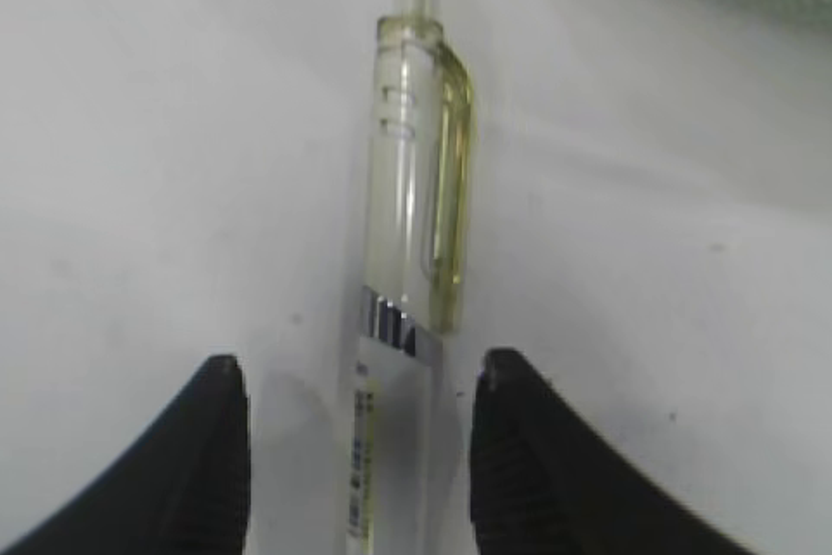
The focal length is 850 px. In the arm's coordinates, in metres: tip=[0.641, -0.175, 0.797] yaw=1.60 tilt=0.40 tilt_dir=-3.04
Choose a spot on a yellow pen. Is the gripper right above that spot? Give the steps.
Yellow pen: at (405, 282)
Where the gripper would land: (354, 366)
Gap right in the picture ≈ 0.008 m
Gap up in the picture ≈ 0.013 m
Picture right, in the arm's axes = (cos(yaw), sin(yaw)) = (cos(1.60), sin(1.60)) = (-0.029, 1.000)
Picture up, in the arm's axes = (-sin(yaw), cos(yaw)) = (-1.000, -0.029)
Move = gap right · picture right + gap up · picture up = 0.008 · (-0.029, 1.000) + 0.013 · (-1.000, -0.029) = (-0.013, 0.008) m
Target = tip + move = (0.641, -0.175) + (-0.013, 0.008) = (0.628, -0.167) m
Length of the move = √((-0.013)² + 0.008²) = 0.015 m
Lined up (within 0.02 m)? 0.015 < 0.02, so yes
